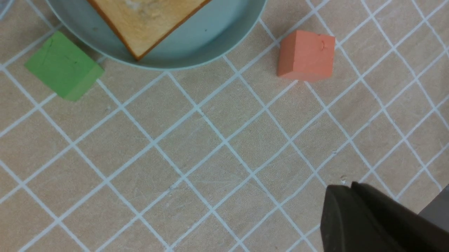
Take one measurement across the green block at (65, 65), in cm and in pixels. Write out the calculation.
True size ~ 3.4 cm
Opposite edges: (48, 86), (80, 49)
Size in pixels = sqrt((80 - 48)**2 + (86 - 49)**2) = 49 px
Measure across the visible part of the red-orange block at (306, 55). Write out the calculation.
True size ~ 4.7 cm
Opposite edges: (280, 53), (333, 59)
Size in pixels = sqrt((333 - 280)**2 + (59 - 53)**2) = 53 px
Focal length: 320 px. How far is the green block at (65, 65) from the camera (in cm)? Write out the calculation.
Distance = focal length * true size / size in pixels = 320 * 3.4 / 49 = 22.2 cm
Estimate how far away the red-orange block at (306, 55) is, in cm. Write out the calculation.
Distance = focal length * true size / size in pixels = 320 * 4.7 / 53 = 28.4 cm
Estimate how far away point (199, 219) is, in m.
0.28
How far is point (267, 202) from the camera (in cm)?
29.3
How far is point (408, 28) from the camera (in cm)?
32.4
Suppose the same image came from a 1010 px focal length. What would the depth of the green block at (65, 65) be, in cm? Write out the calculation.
Distance = focal length * true size / size in pixels = 1010 * 3.4 / 49 = 70.1 cm
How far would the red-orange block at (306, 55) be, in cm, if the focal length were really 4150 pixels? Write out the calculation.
Distance = focal length * true size / size in pixels = 4150 * 4.7 / 53 = 368.0 cm
